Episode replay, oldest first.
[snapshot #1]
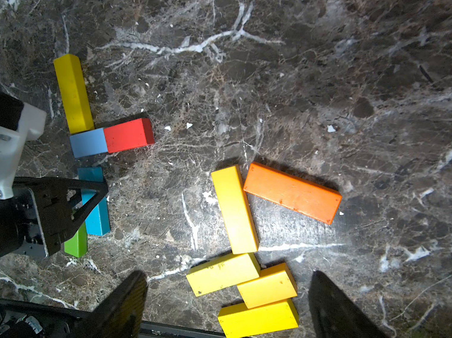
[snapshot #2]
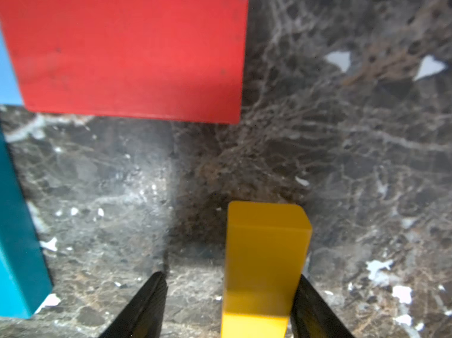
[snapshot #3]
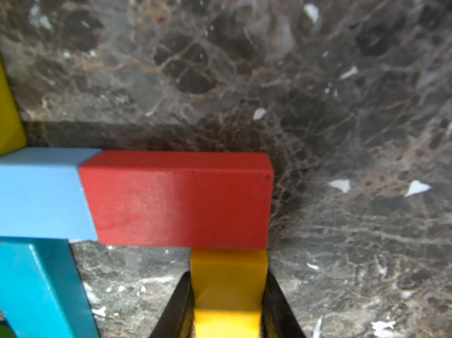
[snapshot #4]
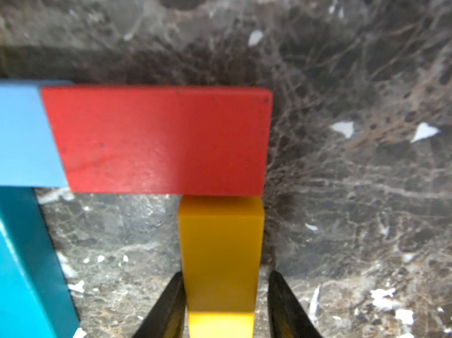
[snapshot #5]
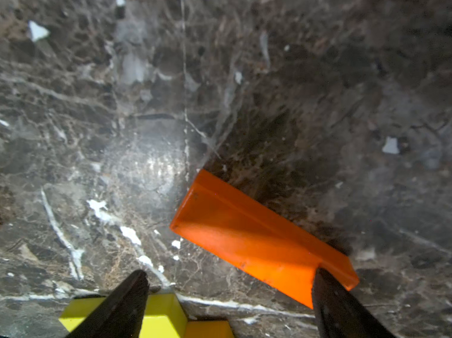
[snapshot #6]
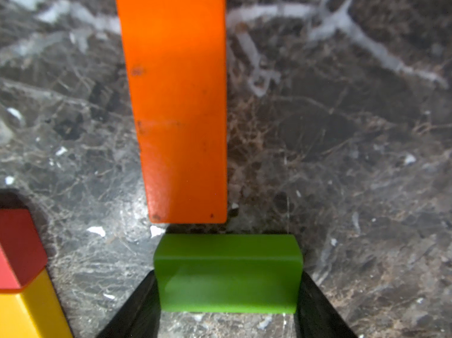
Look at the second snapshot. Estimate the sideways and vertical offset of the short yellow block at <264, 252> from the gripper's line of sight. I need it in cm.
right by 1.3cm, up by 3.1cm
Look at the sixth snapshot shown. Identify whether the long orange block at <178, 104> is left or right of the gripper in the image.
left
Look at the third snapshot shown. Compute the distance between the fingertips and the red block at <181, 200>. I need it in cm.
5.3cm
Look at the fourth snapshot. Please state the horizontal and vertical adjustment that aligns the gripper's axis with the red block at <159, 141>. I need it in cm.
left by 1.9cm, up by 6.8cm
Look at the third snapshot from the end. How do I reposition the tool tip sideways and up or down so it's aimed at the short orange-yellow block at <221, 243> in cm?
left by 0.2cm, up by 3.3cm
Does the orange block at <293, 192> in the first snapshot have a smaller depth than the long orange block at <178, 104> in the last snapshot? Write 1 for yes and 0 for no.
0
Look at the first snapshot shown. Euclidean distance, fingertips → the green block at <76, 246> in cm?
30.1cm
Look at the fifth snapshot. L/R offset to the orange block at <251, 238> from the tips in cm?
right by 1.1cm
